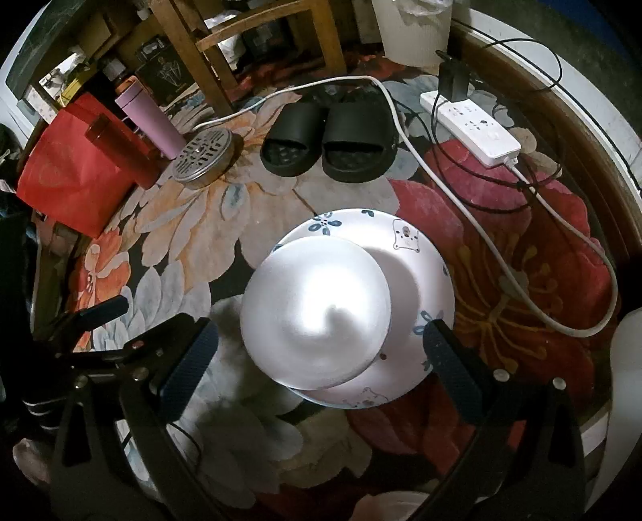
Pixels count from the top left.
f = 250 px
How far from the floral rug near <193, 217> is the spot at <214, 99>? ~0.286 meters
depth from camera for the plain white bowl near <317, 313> Its depth is about 0.174 meters.
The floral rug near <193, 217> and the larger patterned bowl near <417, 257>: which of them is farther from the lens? the floral rug
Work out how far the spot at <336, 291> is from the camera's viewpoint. About 0.174 meters.
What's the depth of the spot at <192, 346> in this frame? The spot at <192, 346> sits about 0.085 meters away.
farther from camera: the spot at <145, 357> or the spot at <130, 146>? The spot at <130, 146>, by depth.
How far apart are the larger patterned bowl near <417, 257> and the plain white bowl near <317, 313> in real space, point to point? approx 0.114 meters
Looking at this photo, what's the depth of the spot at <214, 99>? It's roughly 0.434 meters from the lens.
